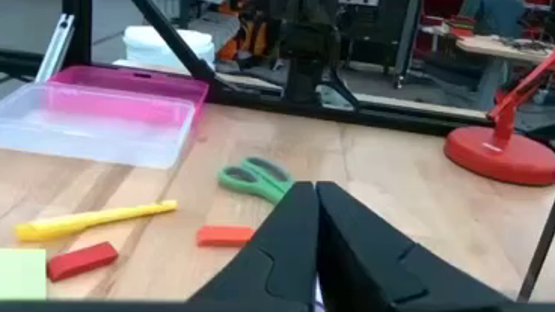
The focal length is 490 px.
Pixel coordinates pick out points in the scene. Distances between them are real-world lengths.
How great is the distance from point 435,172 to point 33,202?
17.96 inches

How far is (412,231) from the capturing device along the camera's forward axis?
480 mm

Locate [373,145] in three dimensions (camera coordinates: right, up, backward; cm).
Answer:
(13.2, 1.6, -68.2)

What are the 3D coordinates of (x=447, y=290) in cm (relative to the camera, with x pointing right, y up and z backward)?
(2.1, -1.6, -6.2)

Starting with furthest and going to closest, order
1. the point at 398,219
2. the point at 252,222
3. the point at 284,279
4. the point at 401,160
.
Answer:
the point at 401,160 → the point at 398,219 → the point at 252,222 → the point at 284,279

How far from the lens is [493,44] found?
241.7 centimetres

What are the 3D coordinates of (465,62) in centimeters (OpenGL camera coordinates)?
(120.1, 60.1, -311.7)

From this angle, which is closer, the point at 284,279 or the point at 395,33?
the point at 284,279

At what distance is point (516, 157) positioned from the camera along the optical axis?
0.64 m

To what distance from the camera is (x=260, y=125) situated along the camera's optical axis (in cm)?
69.2

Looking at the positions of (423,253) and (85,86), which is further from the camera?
(85,86)

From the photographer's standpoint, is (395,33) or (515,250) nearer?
(515,250)

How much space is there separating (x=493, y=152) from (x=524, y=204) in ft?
0.31

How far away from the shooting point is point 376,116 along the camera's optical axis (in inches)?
29.65

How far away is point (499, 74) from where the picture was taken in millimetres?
2699

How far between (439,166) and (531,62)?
192.5cm

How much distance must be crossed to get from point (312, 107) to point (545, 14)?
12.306ft

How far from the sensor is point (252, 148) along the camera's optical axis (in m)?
0.61

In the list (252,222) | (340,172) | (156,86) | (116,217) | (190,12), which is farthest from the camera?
(190,12)

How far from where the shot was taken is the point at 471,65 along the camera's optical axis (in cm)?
309.1

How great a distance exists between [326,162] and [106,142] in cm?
26.2

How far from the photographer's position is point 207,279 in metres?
0.37

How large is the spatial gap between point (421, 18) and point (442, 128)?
3.58 meters
